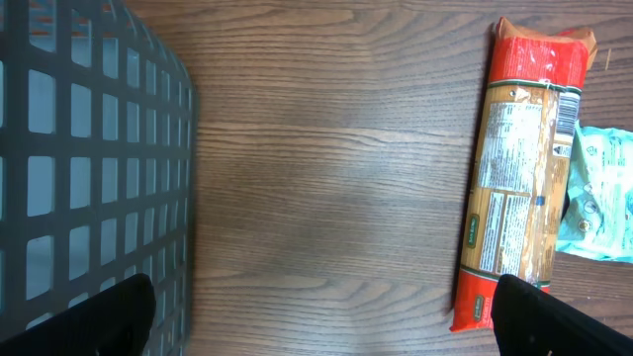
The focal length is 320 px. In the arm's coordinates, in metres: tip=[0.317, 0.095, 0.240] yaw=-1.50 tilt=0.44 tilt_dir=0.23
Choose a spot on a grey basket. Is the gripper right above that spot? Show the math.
Grey basket: at (100, 102)
Spot straight below the gripper: (334, 206)
Error right in the picture ≈ -0.139 m
Error up in the picture ≈ 0.077 m
Picture right, in the arm's axes = (cos(yaw), sin(yaw)) = (cos(-1.50), sin(-1.50)) = (0.071, -0.997)
Picture up, in the arm's axes = (-sin(yaw), cos(yaw)) = (0.997, 0.071)
Move = error right × picture right + error up × picture up = -0.139 × (0.071, -0.997) + 0.077 × (0.997, 0.071) = (0.067, 0.144) m
Goal = tip + move = (0.317, 0.095) + (0.067, 0.144) = (0.384, 0.239) m
Distance to move = √(0.067² + 0.144²) = 0.159 m
Lined up (within 0.02 m)? 0.159 ≥ 0.02, so no
